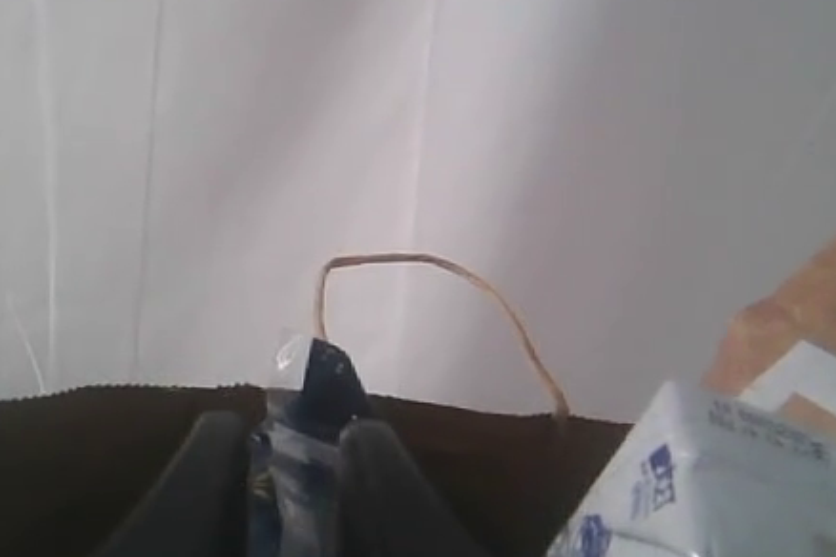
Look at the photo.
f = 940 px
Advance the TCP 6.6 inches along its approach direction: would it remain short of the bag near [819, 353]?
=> No.
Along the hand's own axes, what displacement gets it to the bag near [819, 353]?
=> 5.0 inches right, 1.4 inches down and 4.0 inches forward.
